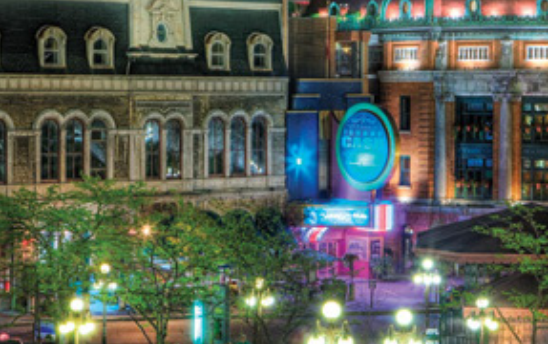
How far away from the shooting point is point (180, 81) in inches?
2805

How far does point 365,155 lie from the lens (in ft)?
252

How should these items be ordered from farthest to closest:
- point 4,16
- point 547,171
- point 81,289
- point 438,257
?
point 547,171 > point 4,16 > point 438,257 > point 81,289

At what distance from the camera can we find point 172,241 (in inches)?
1889

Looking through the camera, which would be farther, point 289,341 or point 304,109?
point 304,109

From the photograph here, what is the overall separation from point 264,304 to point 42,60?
20.6 metres

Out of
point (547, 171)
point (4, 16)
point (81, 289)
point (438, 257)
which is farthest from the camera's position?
point (547, 171)

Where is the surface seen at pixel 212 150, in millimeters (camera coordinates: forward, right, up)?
(73358, -3026, 1089)

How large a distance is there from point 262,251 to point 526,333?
9.53 meters

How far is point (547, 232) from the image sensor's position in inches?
1873

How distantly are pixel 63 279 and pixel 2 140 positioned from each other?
22.7m

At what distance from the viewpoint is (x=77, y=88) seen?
223 ft

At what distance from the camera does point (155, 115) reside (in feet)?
231

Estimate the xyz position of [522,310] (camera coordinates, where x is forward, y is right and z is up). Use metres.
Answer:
(49.54, 8.31, -4.64)

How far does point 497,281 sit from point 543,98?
30936 mm

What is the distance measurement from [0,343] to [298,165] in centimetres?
2984

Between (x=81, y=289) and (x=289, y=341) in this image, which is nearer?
(x=81, y=289)

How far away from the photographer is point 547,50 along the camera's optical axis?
78993 millimetres

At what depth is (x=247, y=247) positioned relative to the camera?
50.3 metres

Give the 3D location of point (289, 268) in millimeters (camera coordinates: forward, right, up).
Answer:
(67720, 700, -4405)

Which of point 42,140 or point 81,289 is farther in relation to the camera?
point 42,140

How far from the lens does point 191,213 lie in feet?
184

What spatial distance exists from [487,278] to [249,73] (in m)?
16.6
